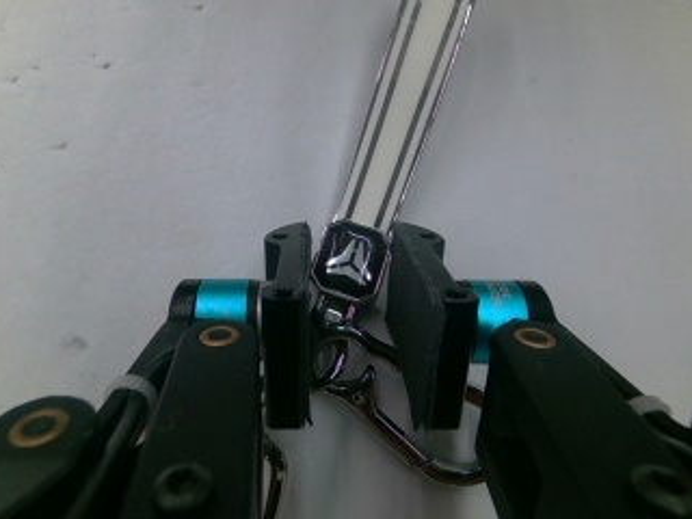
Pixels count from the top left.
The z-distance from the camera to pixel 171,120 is 12.6 cm.
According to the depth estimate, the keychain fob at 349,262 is 9.7 cm from the camera.
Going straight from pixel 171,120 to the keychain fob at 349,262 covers 6.9 cm.
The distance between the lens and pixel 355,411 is 10.4 cm.
